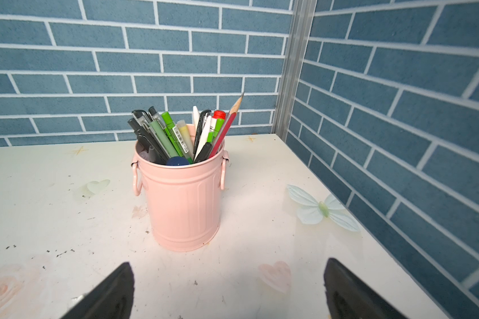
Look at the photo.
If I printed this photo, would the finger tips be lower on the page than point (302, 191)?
Yep
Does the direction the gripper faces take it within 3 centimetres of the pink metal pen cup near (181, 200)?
Nope
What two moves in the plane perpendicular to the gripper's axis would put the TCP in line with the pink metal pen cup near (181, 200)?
4.2 centimetres to the left, 3.6 centimetres down
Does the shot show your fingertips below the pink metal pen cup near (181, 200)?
Yep
